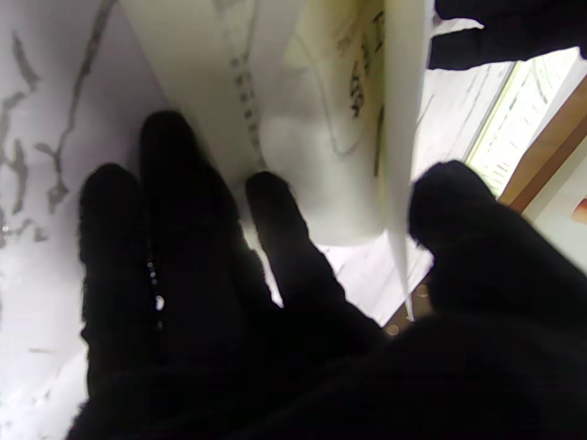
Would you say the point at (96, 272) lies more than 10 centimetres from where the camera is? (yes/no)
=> no
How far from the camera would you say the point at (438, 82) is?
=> ~20.9 centimetres
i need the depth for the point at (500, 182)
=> ~39.9 centimetres
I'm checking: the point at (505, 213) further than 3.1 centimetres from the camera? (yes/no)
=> yes
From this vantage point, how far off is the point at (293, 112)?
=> ~12.1 centimetres
